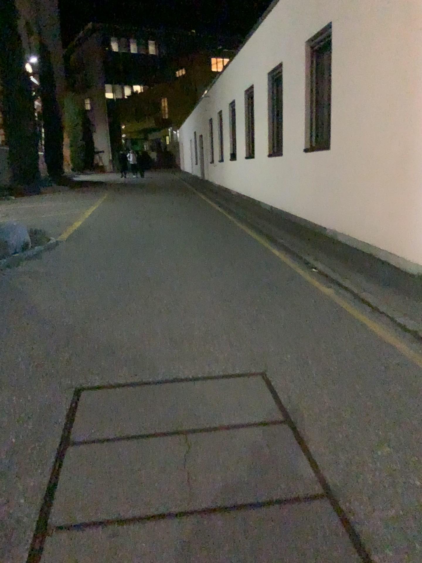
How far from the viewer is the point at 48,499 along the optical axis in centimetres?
194

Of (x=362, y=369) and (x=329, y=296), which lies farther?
(x=329, y=296)

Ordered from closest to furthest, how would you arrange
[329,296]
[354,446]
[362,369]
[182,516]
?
1. [182,516]
2. [354,446]
3. [362,369]
4. [329,296]

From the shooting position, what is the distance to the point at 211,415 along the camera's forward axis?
2541mm

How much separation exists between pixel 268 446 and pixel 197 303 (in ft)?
7.31

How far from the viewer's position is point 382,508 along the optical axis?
1.86m

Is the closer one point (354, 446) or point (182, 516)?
point (182, 516)

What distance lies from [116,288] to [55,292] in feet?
2.02

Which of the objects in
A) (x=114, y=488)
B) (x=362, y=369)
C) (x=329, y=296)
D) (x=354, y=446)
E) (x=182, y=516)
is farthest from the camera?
(x=329, y=296)

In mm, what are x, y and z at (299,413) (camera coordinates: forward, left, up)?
(2543, -484, -752)

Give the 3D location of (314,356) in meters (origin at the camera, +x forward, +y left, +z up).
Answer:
(3.25, -0.72, -0.56)

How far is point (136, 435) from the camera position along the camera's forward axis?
237cm

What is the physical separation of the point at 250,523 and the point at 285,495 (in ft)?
0.73

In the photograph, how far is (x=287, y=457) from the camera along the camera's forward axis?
7.16ft

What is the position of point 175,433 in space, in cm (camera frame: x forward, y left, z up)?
(239, 17, -81)

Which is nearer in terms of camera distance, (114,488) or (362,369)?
(114,488)

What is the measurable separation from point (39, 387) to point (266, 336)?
5.48 feet

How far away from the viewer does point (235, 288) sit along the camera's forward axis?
15.8 ft

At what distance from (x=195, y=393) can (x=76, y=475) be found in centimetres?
87

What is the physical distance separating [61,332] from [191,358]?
3.81ft

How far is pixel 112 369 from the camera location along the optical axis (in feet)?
10.1

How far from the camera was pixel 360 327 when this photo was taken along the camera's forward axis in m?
3.77

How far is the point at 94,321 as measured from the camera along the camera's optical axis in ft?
13.0
